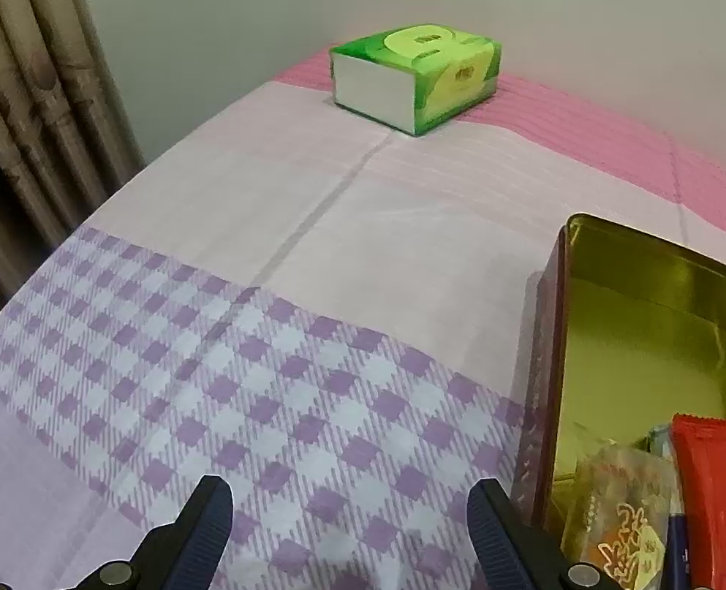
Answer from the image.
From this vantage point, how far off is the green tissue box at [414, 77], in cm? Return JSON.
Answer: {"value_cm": 32.0}
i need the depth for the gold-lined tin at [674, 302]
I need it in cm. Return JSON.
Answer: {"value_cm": 23.4}
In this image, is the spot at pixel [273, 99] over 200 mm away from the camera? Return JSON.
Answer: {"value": true}
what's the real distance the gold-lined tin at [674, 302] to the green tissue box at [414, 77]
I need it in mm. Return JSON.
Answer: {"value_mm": 244}
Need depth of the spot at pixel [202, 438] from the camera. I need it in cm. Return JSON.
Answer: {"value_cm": 19.2}
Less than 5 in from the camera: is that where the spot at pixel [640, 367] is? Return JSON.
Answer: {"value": false}
